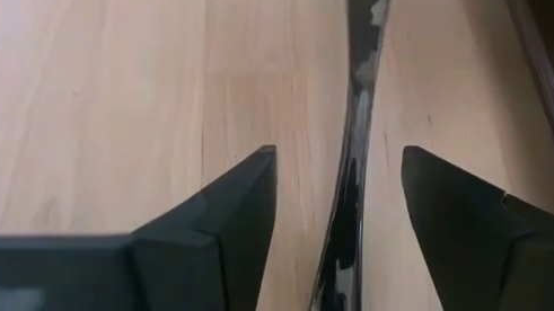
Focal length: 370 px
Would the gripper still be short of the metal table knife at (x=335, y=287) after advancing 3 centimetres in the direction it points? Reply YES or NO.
NO

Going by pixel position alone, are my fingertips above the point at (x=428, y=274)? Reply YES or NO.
YES

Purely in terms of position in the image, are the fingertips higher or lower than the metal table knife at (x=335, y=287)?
higher

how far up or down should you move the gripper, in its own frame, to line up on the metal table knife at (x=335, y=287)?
6.2 centimetres down

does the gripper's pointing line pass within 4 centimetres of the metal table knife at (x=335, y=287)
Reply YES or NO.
NO

